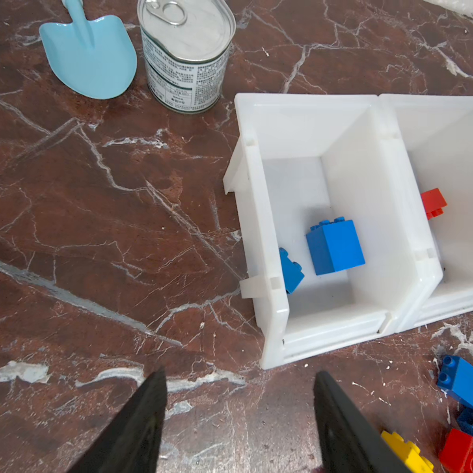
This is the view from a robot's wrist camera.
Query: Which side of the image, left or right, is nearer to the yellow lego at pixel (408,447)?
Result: right
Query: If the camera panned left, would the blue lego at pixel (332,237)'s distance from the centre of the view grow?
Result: yes
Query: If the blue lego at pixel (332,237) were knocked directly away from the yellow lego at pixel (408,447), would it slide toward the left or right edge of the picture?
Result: left
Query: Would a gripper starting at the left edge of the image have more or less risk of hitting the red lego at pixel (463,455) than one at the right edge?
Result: less
